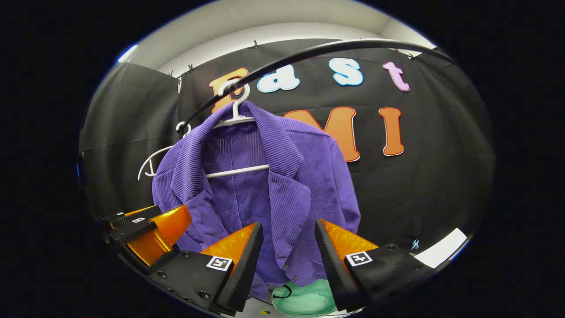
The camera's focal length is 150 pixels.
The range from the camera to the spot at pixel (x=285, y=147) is 21.6 cm.
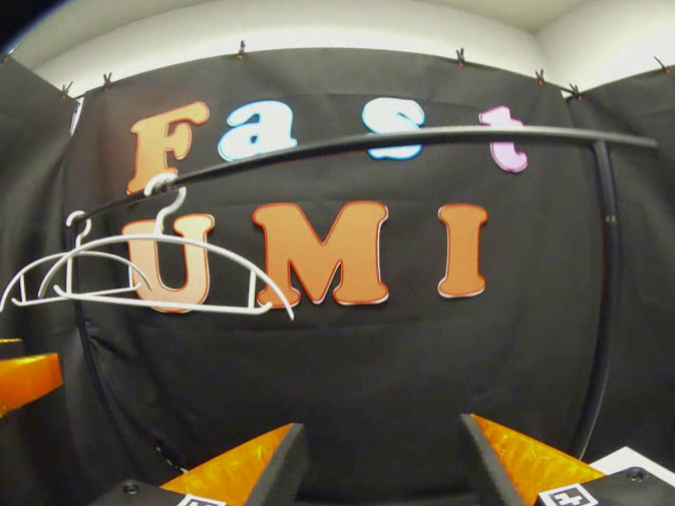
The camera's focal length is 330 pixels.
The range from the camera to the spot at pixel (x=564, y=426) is 87.2 cm.
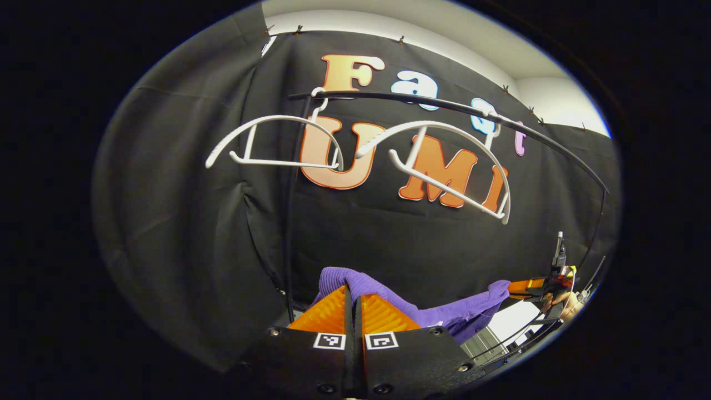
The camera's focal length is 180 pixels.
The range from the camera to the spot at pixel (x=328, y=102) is 58.5 cm.
